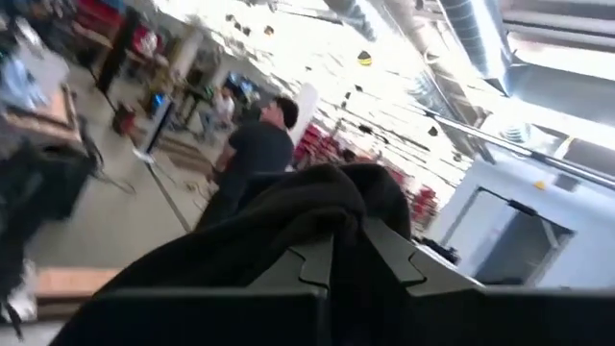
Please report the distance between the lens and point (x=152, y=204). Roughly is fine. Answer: Estimated at 3.2 m.
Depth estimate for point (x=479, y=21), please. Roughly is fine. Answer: Somewhere near 2.1 m.
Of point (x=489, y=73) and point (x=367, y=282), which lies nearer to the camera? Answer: Closer: point (x=367, y=282)
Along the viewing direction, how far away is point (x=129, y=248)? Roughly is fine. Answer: 2.5 m.
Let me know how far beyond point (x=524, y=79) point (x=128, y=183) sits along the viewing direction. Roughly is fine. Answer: It's 0.6 m farther away.
